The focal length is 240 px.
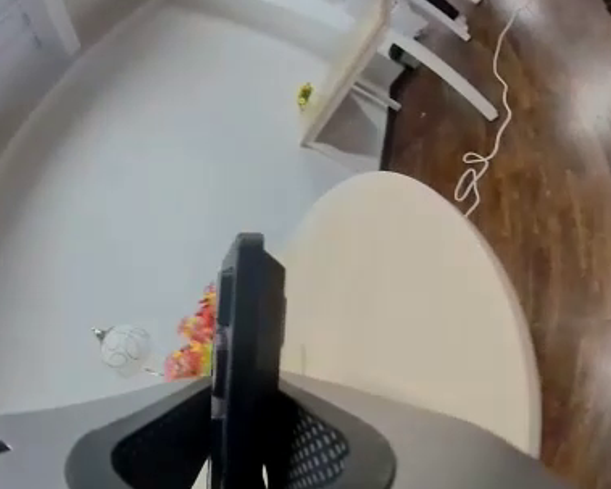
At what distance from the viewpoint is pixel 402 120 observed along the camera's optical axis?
2.120 m

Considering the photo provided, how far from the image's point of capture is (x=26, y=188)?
88.4 centimetres

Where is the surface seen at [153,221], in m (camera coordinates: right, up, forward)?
(-0.879, 0.136, 1.236)

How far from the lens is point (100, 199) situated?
1.113 metres

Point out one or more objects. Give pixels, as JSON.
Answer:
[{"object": "keyboard", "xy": [247, 310]}]

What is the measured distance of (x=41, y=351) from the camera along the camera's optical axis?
2.610 feet

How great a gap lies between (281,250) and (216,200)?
517 millimetres

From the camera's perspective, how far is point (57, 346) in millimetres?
852

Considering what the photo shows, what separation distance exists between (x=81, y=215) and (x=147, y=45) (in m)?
1.622

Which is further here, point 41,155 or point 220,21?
point 220,21

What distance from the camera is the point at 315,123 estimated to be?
1.535 meters

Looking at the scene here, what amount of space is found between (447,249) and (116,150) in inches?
69.37

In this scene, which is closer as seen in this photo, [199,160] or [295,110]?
[199,160]

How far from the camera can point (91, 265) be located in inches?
40.49

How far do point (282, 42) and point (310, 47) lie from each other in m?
0.300

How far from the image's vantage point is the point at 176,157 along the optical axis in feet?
4.500

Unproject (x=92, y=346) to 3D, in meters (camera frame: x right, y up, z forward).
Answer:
(-1.140, -0.590, 0.955)

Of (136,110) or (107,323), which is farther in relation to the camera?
(136,110)
